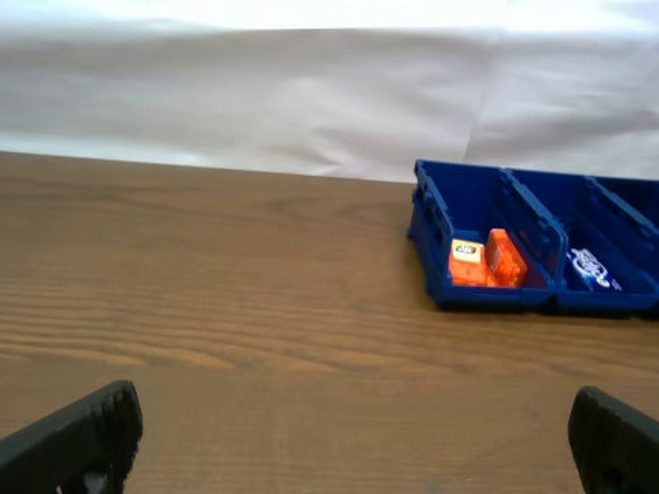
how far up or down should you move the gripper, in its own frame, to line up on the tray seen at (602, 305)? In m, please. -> 0.144 meters down
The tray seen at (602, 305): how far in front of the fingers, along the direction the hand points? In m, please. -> 0.268 meters
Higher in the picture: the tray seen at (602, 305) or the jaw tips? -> the tray seen at (602, 305)
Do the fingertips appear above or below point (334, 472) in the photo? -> above
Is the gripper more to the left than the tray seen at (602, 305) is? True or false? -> true
